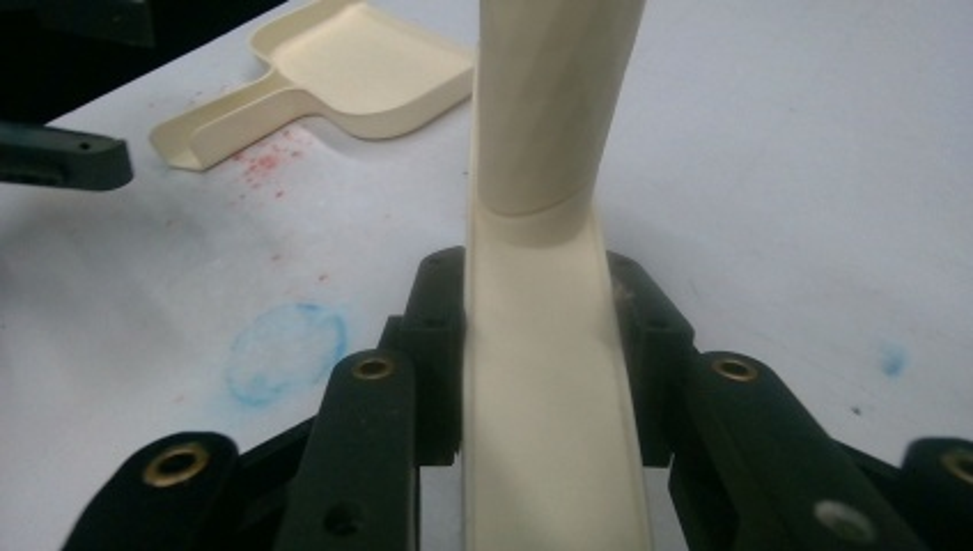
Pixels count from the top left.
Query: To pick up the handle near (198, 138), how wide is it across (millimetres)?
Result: 31 millimetres
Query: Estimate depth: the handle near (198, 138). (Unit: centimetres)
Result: 26.6 centimetres
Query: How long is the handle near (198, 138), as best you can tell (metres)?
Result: 0.086 metres
